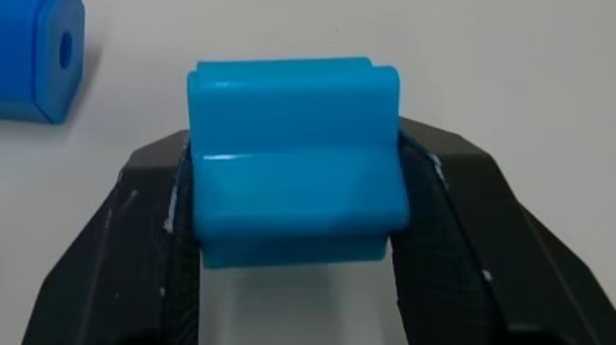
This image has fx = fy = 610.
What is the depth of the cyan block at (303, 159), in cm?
8.6
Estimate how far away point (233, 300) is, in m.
0.109
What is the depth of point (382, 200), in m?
0.081
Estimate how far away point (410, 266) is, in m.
0.083
